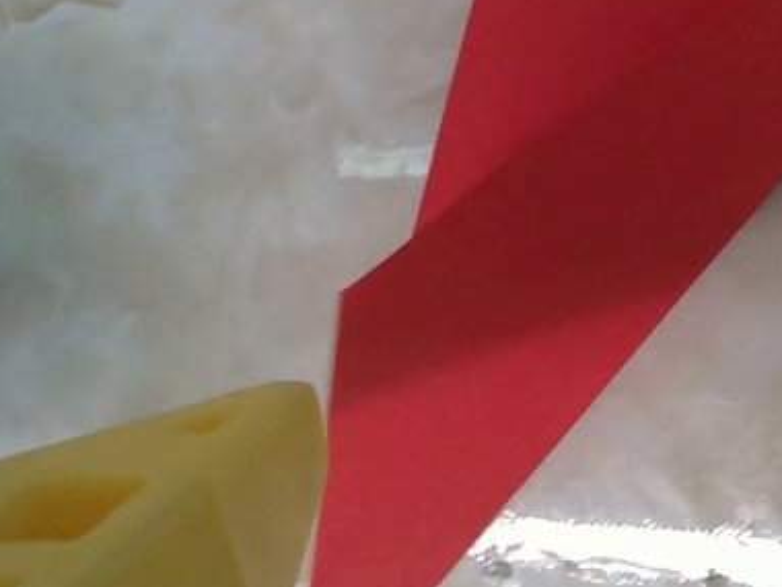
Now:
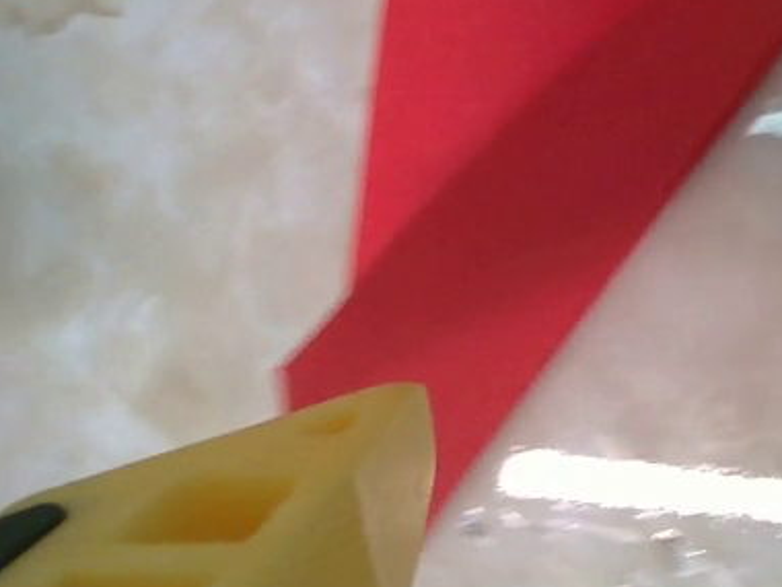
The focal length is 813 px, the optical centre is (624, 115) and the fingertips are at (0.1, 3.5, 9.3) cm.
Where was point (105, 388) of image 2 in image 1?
[56, 414]
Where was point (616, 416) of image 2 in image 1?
[665, 446]
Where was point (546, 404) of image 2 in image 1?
[590, 434]
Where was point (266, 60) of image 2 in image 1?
[292, 65]
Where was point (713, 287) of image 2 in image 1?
[775, 317]
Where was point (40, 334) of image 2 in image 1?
out of view
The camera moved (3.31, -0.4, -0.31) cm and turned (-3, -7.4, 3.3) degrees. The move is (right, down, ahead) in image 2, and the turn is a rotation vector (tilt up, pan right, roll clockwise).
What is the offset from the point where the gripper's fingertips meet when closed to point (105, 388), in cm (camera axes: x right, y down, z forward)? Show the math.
Match in image 1: (56, 414)
Lens distortion: small
With the camera's turn undone = (56, 414) rotated by (3, 7.4, -3.3) degrees = (223, 373)
Disparity in x = 223 − 105 = 118 px
Pixels from centre = 223 − 624 = -401 px
Depth = (focal length × move right − pixels from centre × move ahead) ÷ disparity = (813 × 3.31 − (-401) × (-0.31)) ÷ 118 = (2691.03 − 124.31) ÷ 118 = 2566.72 ÷ 118 = 21.8 cm
Right of the camera ≈ -14.1 cm
Down from the camera ≈ 7.4 cm
From the fingertips = (right, down, depth) − fingertips = (-14.1, 7.4, 21.8) − (0.1, 3.5, 9.3) = (-14.2, 3.9, 12.5) cm
Between the fingers? no
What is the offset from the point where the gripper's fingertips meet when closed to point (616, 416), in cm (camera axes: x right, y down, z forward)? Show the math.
Match in image 1: (665, 446)
Lens distortion: small
With the camera's turn undone = (665, 446) rotated by (3, 7.4, -3.3) degrees = (788, 396)
Disparity in x = 788 − 616 = 172 px
Pixels from centre = 788 − 624 = 164 px
Depth = (focal length × move right − pixels from centre × move ahead) ÷ disparity = (813 × 3.31 − 164 × (-0.31)) ÷ 172 = (2691.03 − (-50.84)) ÷ 172 = 2741.87 ÷ 172 = 15.9 cm
Right of the camera = (x − centre x) × depth ÷ focal length = (616 − 624) × 15.9 ÷ 813 = -0.2 cm
Down from the camera = (y − centre y) × depth ÷ focal length = (416 − 115) × 15.9 ÷ 813 = 5.9 cm
From the fingertips = (right, down, depth) − fingertips = (-0.2, 5.9, 15.9) − (0.1, 3.5, 9.3) = (-0.3, 2.4, 6.6) cm
Between the fingers? no
